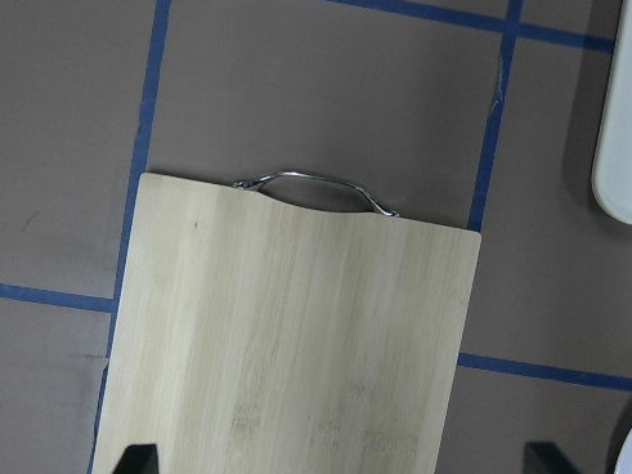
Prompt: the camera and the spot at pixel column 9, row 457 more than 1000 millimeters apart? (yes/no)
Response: No.

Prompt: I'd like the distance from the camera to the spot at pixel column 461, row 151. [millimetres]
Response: 428

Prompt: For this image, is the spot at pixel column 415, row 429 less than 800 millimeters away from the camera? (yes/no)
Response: Yes.

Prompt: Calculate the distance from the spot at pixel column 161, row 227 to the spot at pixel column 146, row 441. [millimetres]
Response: 149

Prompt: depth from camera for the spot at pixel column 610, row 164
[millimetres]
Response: 431

